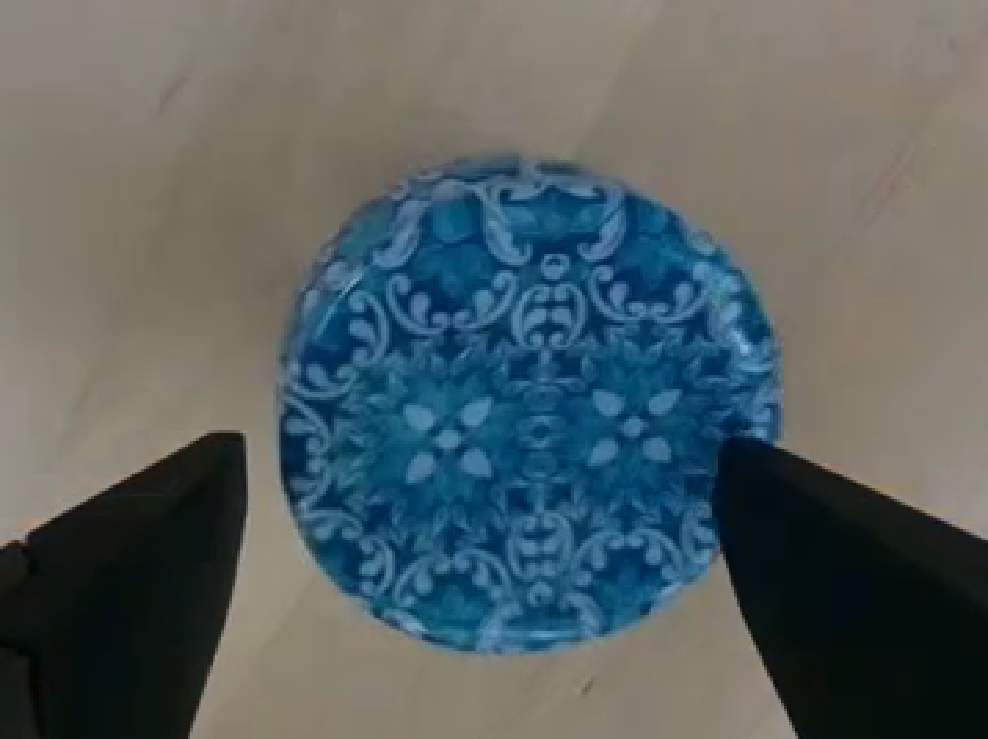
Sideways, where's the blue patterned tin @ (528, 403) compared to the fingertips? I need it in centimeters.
From here, 0.6 cm to the right.
